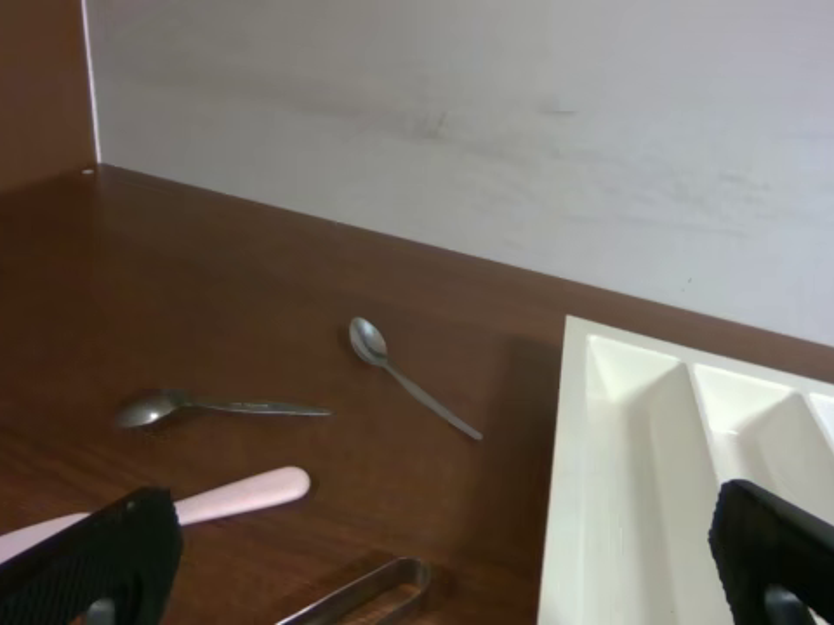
**Question:** would 50 cm of forward travel leave the gripper short of the steel spoon at pixel column 160, row 401
(a) No
(b) Yes
**Answer:** (a)

**Question:** Would moving the gripper 60 cm in its pointing direction leave it still before the slim silver utensil at pixel column 369, row 344?
(a) Yes
(b) No
**Answer:** (b)

**Question:** Sideways move to line up with the steel spoon at pixel column 160, row 401, please.
(a) left by 17.5 cm
(b) right by 17.5 cm
**Answer:** (a)

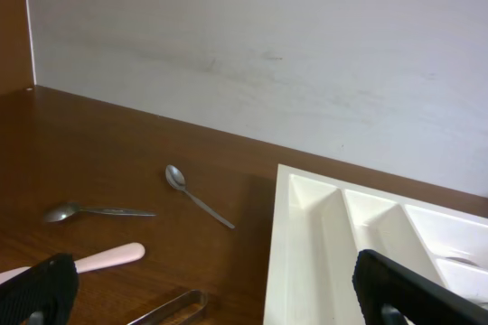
**Question:** would 10 cm of forward travel leave the gripper short of the steel spoon at pixel column 175, row 179
(a) No
(b) Yes
**Answer:** (b)

**Question:** Sideways move to line up with the steel spoon at pixel column 175, row 179, please.
(a) right by 6.2 cm
(b) left by 6.2 cm
**Answer:** (b)

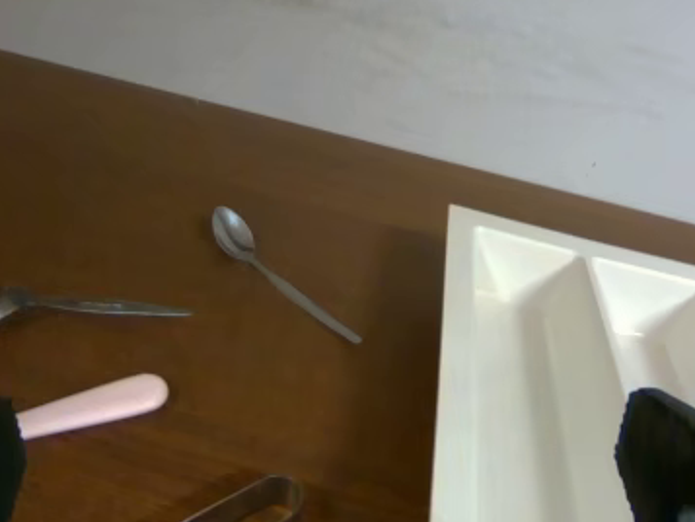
**Question:** would 10 cm of forward travel leave the gripper short of the slim silver utensil at pixel column 230, row 228
(a) Yes
(b) No
**Answer:** (a)

**Question:** Sideways move to line up with the slim silver utensil at pixel column 230, row 228, please.
(a) left by 6.7 cm
(b) right by 6.7 cm
**Answer:** (a)

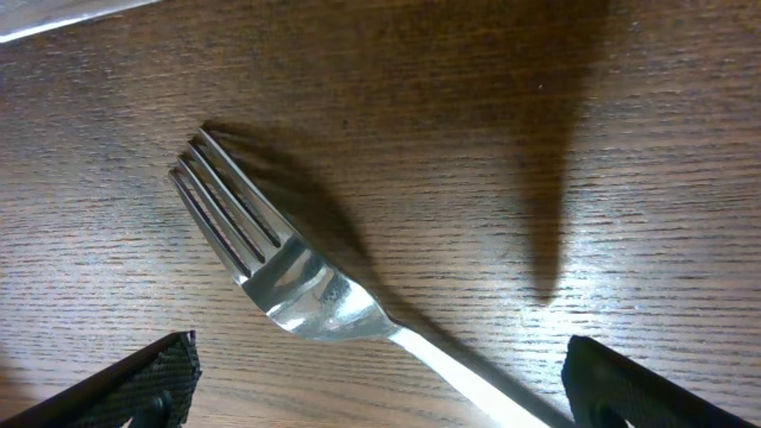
**Question:** Sideways move to line up with the fork, please.
**Answer:** Left by 1.9 cm.

